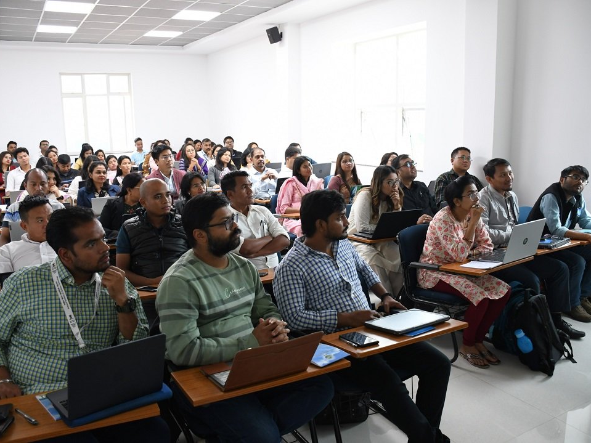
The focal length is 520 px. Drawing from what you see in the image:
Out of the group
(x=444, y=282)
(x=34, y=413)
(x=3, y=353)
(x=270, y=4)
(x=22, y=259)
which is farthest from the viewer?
(x=270, y=4)

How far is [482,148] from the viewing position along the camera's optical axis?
18.3 ft

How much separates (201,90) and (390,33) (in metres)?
7.47

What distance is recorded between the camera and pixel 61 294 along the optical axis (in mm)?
1899

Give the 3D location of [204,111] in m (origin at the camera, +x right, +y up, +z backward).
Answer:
(-2.43, 2.94, -13.94)

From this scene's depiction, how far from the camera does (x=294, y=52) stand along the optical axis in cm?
921

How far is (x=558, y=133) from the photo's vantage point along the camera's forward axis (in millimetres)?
5154

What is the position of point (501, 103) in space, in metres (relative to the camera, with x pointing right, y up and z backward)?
(2.17, 1.25, -5.47)

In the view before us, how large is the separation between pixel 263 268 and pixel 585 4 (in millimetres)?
3932

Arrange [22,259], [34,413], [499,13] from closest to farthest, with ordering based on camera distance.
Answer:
1. [34,413]
2. [22,259]
3. [499,13]

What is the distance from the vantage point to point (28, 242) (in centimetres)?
287

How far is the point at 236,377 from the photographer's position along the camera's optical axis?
1.67 metres

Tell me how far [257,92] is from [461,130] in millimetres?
5901

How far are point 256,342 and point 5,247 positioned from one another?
1656 millimetres

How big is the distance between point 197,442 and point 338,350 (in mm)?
1066

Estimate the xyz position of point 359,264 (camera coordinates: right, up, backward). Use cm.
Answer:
(35, -23, -280)

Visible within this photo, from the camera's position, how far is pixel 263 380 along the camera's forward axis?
1763 mm

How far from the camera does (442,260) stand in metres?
3.41

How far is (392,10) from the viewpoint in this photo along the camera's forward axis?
712cm

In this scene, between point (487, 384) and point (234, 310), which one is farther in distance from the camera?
point (487, 384)

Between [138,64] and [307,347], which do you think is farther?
[138,64]

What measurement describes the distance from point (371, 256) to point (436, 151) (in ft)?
10.4

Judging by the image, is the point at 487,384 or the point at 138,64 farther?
the point at 138,64
